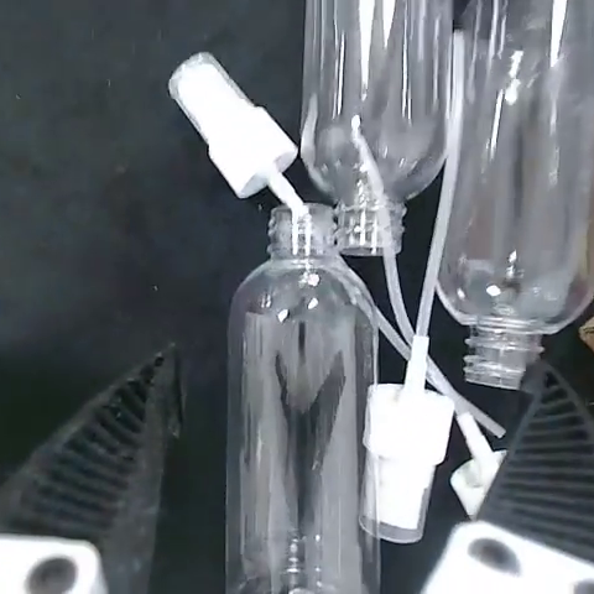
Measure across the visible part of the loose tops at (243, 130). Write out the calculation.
Physical size ≈ 2.2 cm
Edges: (210, 155), (268, 113)
Apparent size = √((268 − 210)² + (155 − 113)²) = 72 px
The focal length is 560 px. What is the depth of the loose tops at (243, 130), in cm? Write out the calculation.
Distance = focal length × physical size / apparent size = 560 × 2.2 / 72 = 17.1 cm
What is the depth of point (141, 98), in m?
0.192
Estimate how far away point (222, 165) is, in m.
0.173
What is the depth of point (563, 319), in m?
0.158
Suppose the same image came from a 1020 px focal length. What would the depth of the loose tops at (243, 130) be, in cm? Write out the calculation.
Distance = focal length × physical size / apparent size = 1020 × 2.2 / 72 = 31.2 cm
